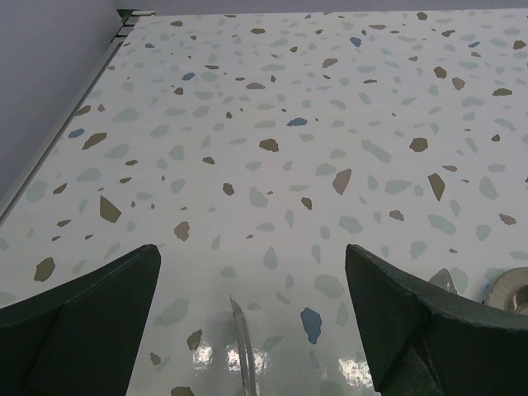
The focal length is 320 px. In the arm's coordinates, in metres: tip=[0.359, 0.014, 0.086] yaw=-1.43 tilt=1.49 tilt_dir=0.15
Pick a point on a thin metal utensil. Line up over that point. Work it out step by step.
Thin metal utensil: at (242, 336)
Spot straight below the gripper: (266, 308)
Offset right in the picture: about -0.015 m
Offset up in the picture: about -0.017 m
Picture right, in the arm's axes = (cos(yaw), sin(yaw)) = (cos(-1.43), sin(-1.43)) = (0.140, -0.990)
Picture up, in the arm's axes = (-sin(yaw), cos(yaw)) = (0.990, 0.140)
Move = offset right * picture right + offset up * picture up = -0.015 * (0.140, -0.990) + (-0.017) * (0.990, 0.140) = (-0.019, 0.012) m
New position = tip + move = (0.359, 0.014) + (-0.019, 0.012) = (0.340, 0.026) m
Length of the move = sqrt((-0.019)^2 + 0.012^2) = 0.022 m
Lined up to begin with (within 0.02 m)? 0.022 >= 0.02, so no
